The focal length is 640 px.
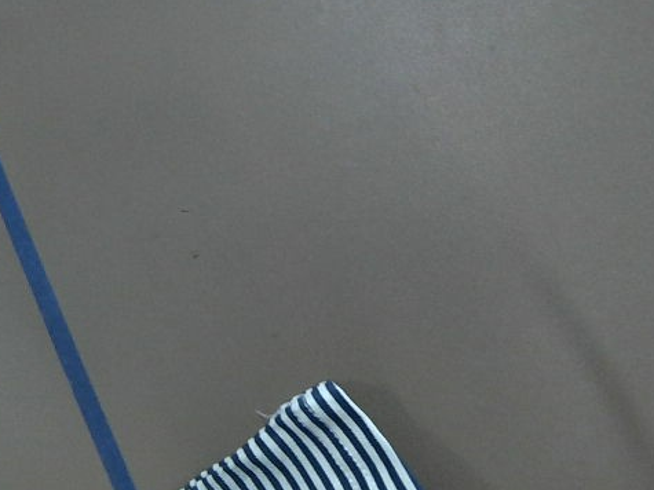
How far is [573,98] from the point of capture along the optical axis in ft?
0.848

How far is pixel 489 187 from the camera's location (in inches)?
10.17

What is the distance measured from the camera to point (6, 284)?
292 millimetres

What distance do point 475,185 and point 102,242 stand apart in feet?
0.543

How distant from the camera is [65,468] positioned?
0.897 ft

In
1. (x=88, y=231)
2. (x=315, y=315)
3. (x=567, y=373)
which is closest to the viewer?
(x=567, y=373)

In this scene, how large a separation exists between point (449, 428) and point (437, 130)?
0.120 metres

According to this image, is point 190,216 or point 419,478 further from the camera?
point 190,216

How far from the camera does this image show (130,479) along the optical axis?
10.54 inches

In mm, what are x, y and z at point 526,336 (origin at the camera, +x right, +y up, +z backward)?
(76, -35, -247)

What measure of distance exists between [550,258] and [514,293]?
19 mm

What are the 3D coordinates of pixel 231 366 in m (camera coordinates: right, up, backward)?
(-0.040, -0.052, -0.267)

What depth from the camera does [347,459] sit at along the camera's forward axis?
0.814 ft

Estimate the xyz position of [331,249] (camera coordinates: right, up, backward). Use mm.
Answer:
(2, -2, -266)

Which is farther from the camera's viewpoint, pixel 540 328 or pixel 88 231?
pixel 88 231

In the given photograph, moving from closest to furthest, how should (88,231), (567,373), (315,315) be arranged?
(567,373), (315,315), (88,231)

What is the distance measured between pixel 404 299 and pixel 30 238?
0.577ft

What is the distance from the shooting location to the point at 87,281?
0.285 m

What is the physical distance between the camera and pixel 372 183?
26.7 centimetres

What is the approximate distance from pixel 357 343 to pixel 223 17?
15.9cm

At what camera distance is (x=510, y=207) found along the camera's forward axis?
0.256 metres

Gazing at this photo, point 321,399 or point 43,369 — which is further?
point 43,369

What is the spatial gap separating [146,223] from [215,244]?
0.114 ft
